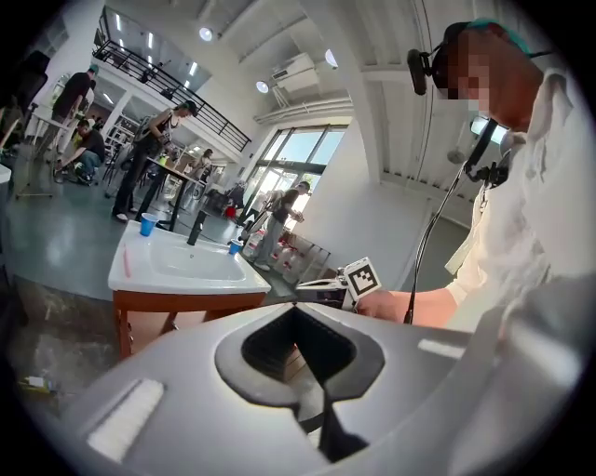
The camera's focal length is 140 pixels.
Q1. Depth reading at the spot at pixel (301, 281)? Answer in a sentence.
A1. The depth is 2.23 m.

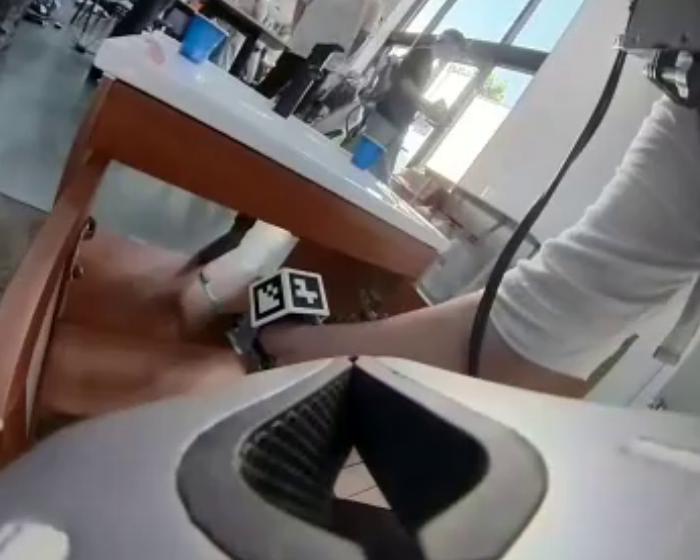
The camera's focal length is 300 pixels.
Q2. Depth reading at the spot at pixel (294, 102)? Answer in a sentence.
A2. The depth is 0.56 m.

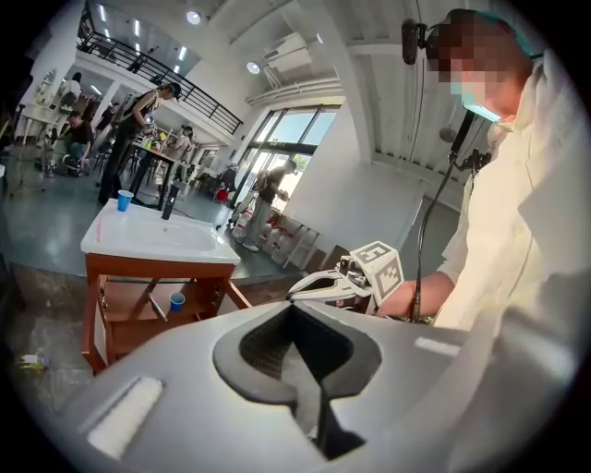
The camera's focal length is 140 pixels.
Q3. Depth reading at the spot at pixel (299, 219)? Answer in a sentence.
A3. The depth is 2.82 m.

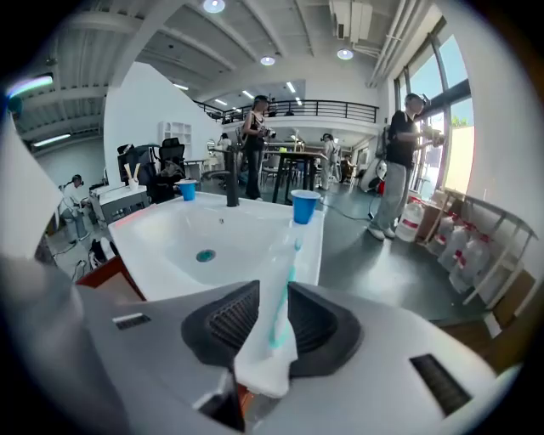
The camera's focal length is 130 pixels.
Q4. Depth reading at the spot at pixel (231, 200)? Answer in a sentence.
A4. The depth is 0.42 m.

